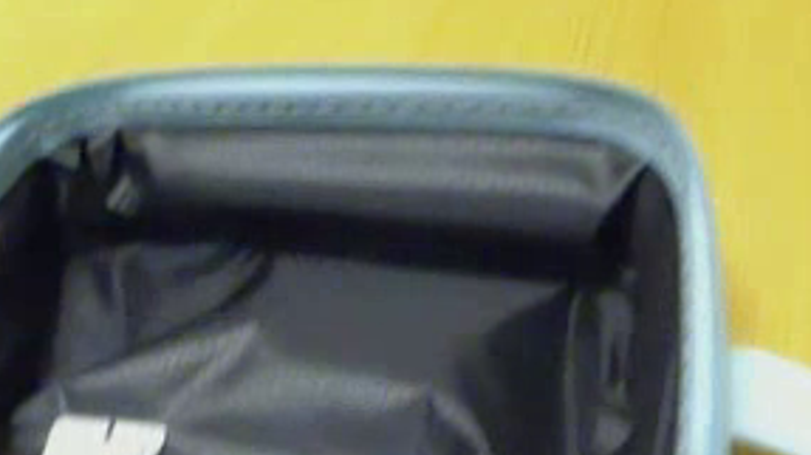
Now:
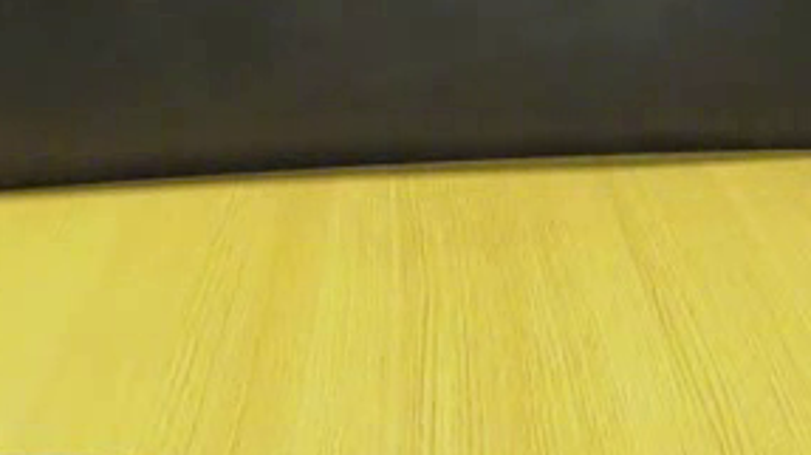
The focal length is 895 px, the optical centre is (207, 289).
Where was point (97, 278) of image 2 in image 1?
out of view
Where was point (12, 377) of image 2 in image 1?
[379, 53]
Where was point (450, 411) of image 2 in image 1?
out of view
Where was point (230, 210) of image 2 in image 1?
out of view
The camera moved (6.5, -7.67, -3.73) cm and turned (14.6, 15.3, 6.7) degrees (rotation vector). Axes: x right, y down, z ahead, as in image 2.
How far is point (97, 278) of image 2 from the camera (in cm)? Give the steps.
In image 1: out of view, so can't triangulate
Depth ≈ 54.6 cm
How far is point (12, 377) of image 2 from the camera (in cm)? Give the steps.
In image 1: (379, 53)
Lens distortion: too large to triangulate
Depth ≈ 48.2 cm
